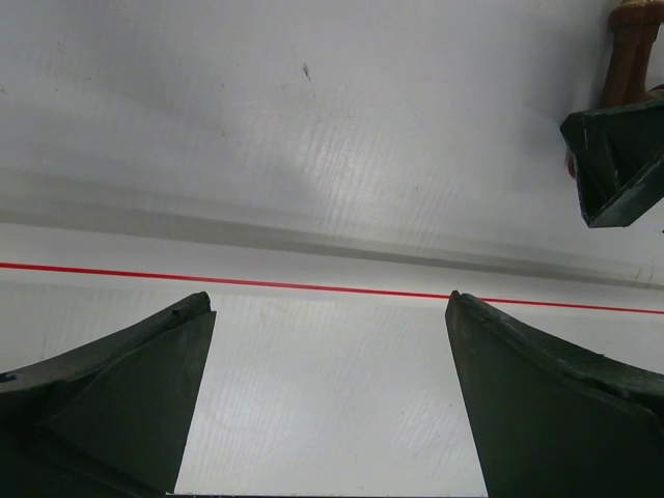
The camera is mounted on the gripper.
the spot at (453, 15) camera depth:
8.1 inches
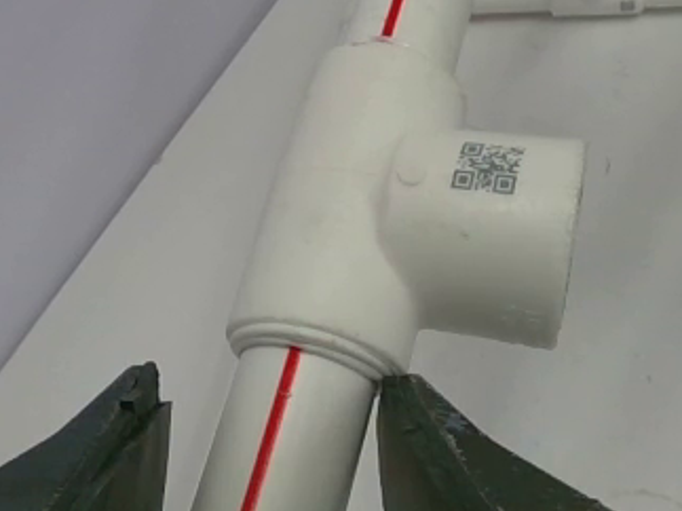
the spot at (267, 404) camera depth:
4.9 inches
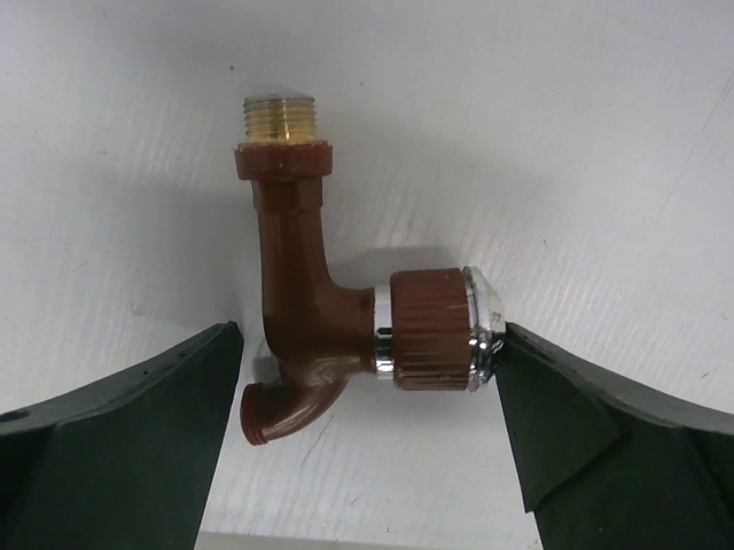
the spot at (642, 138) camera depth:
5.9 inches
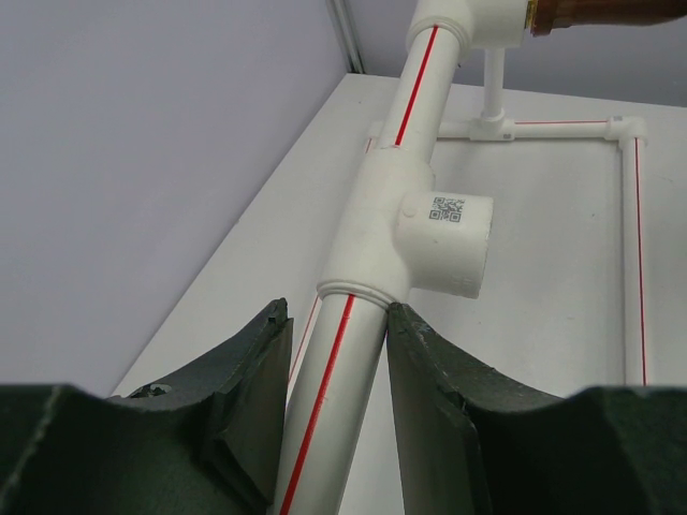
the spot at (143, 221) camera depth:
21.8 inches
